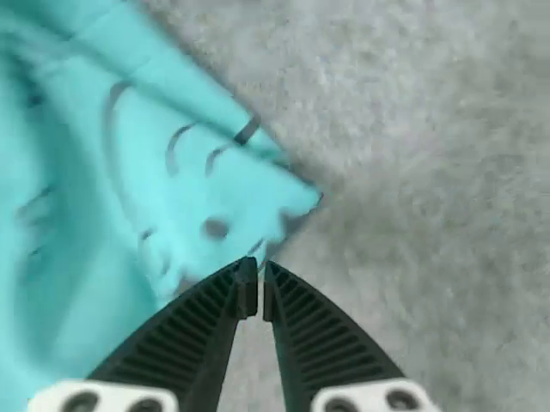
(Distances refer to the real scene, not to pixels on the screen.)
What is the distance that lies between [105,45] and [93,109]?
2.4cm

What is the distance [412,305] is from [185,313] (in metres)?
0.126

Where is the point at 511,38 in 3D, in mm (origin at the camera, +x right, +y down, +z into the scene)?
(94, -69, 159)

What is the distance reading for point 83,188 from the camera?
160 mm

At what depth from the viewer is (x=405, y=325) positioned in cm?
18.7

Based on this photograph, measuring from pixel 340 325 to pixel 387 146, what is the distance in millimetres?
94

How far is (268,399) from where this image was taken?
0.630 feet

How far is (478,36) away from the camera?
158 millimetres

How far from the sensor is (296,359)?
0.281 feet

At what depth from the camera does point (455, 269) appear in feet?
0.597

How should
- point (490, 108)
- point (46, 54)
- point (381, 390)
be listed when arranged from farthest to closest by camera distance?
1. point (490, 108)
2. point (46, 54)
3. point (381, 390)

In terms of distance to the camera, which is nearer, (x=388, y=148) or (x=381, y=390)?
(x=381, y=390)

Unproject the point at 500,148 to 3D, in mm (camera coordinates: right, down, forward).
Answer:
(94, -25, 169)

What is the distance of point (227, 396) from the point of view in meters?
0.190

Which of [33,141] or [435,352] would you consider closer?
[33,141]

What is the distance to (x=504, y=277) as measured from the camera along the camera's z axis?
0.185 m

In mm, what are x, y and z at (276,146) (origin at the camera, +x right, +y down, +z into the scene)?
(-3, -25, 161)

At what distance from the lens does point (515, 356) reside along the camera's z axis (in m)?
0.197

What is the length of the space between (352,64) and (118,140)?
9.8cm

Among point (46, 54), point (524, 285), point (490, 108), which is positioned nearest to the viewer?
point (46, 54)

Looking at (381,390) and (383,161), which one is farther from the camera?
(383,161)
